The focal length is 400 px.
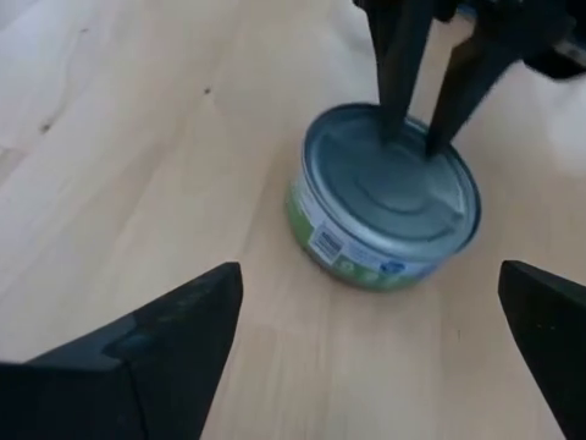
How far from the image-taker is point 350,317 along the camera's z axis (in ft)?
0.551

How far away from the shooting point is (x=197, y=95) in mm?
215

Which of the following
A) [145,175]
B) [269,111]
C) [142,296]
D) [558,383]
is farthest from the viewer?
[269,111]

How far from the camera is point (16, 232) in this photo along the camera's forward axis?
155 millimetres

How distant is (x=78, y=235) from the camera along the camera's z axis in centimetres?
16.0

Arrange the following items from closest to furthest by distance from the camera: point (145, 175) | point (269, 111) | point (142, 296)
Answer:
point (142, 296)
point (145, 175)
point (269, 111)

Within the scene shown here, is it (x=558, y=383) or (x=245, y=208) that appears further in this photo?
(x=245, y=208)

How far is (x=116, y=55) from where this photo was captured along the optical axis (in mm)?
217

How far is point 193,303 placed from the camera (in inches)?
3.30

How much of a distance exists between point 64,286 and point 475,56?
20.2cm

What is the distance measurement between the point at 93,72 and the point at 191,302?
170 millimetres

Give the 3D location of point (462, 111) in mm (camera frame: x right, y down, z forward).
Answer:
(85, -54, 194)

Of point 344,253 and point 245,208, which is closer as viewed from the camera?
point 344,253

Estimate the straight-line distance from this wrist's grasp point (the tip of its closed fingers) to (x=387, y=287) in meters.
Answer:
0.071

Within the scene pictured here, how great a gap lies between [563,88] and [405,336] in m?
0.306

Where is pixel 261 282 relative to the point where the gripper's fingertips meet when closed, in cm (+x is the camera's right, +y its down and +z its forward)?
(-3.4, 0.7, 5.9)

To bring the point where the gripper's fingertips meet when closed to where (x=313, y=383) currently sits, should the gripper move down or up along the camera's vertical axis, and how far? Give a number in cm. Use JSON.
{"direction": "down", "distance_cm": 4.2}

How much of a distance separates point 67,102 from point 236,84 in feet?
0.269

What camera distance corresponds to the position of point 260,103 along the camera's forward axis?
0.224 metres

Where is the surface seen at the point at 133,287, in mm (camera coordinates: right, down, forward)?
(-58, 25, 154)

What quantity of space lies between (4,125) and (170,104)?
6.8 cm

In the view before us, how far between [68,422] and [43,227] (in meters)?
0.127

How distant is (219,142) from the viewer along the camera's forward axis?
202 millimetres

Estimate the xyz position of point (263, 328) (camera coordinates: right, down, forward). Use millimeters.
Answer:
(-11, 42, 157)

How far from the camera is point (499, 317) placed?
0.186 meters

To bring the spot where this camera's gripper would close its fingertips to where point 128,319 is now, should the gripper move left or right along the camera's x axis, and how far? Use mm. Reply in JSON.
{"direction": "left", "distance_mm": 51}
